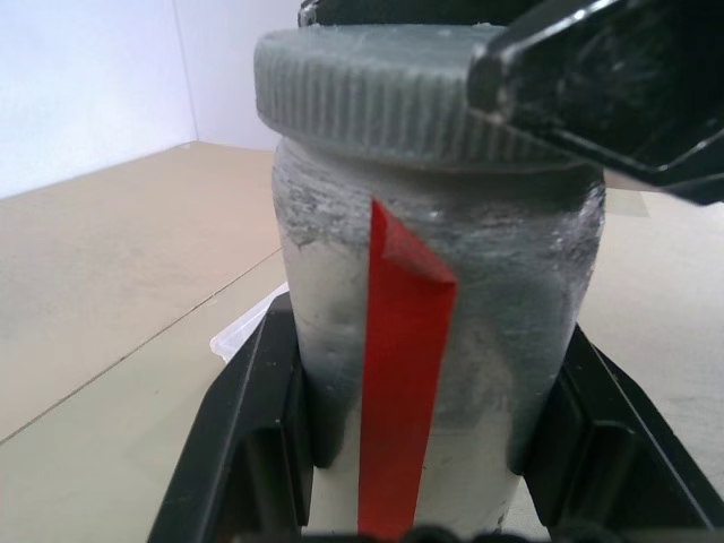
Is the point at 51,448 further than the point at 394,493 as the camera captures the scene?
Yes

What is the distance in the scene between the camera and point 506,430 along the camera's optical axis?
0.210 ft

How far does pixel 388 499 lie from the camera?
0.221 feet

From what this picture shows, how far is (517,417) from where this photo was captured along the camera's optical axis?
0.208 ft

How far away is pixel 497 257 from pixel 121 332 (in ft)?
1.00

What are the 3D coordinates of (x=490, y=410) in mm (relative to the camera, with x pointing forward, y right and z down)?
(60, 17, 19)

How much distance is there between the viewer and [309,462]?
0.07m

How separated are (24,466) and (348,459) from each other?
0.704 feet

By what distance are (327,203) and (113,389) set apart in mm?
248

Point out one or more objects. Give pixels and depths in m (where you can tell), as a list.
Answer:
- clear whitish box (243, 329)
- jar (487, 306): 0.054 m

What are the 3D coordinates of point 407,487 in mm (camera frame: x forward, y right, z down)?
(66, 6, 32)

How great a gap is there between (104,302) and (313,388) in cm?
31.8

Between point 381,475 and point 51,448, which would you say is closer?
point 381,475

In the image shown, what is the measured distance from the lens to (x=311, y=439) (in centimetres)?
7.1

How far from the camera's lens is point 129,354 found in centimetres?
27.7

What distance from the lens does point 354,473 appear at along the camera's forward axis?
0.07 m

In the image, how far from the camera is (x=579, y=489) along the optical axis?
0.207 ft

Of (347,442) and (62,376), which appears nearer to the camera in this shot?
(347,442)
